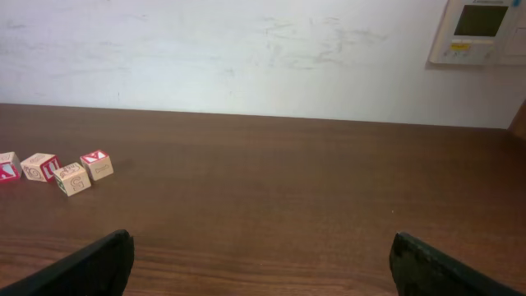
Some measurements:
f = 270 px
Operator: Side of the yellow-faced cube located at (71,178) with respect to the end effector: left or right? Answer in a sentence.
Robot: With the gripper as reference, the yellow-faced cube located at (71,178) sits to the left.
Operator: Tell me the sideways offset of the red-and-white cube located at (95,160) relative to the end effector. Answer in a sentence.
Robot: The TCP must translate sideways to align with the red-and-white cube located at (95,160), by 24.2 centimetres to the left.
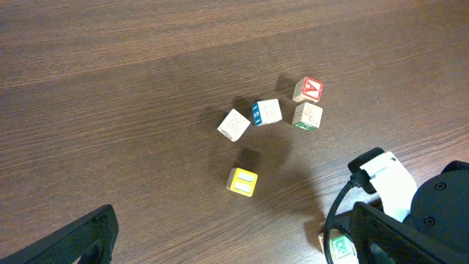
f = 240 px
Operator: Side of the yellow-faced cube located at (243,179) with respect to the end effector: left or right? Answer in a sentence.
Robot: With the gripper as reference, the yellow-faced cube located at (243,179) sits to the right.
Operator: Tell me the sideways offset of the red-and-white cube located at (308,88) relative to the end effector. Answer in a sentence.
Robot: The TCP must translate sideways to align with the red-and-white cube located at (308,88), by 10.8 centimetres to the right.
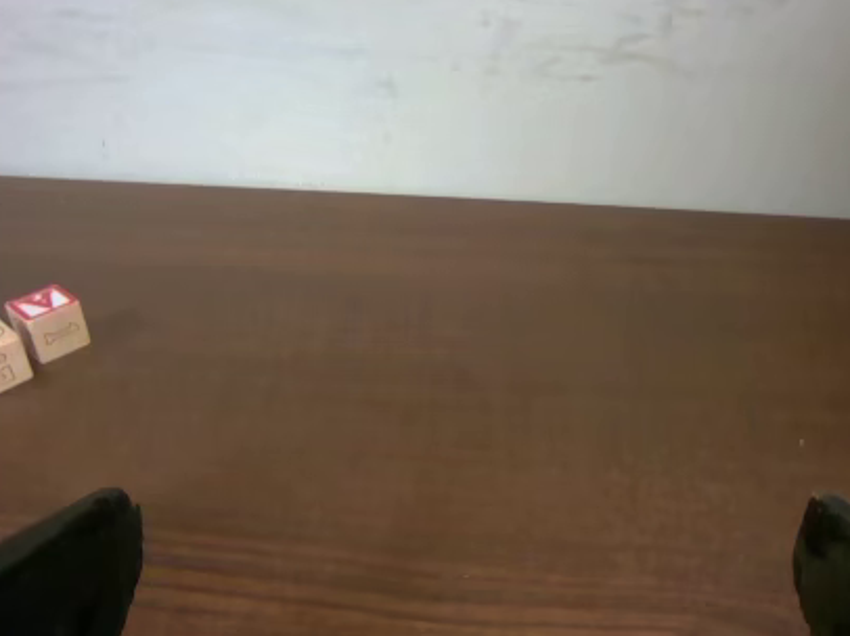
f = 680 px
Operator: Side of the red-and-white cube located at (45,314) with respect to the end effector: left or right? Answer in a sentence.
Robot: With the gripper as reference, the red-and-white cube located at (45,314) sits to the left.
